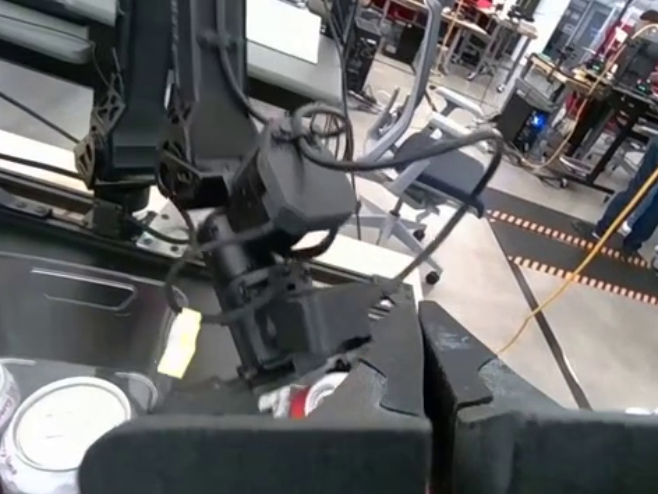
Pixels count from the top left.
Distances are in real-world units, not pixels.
distance from the spot at (x=424, y=212) to the spot at (x=644, y=112) is roughly ten feet
The camera's distance to the spot at (x=424, y=212) is greater than its distance to the spot at (x=80, y=285) by five feet.
The distance from the camera to the spot at (x=200, y=24) comes out to one foot.
Weighing the spot at (x=588, y=137) against the spot at (x=549, y=323) for camera distance, the nearer is the spot at (x=549, y=323).
A straight line from the spot at (x=200, y=24) to the spot at (x=549, y=323) would be eight feet long.
The segment joining the spot at (x=80, y=285) and the spot at (x=609, y=124) has a length of sixteen feet.
The depth of the spot at (x=644, y=112) is twelve feet.
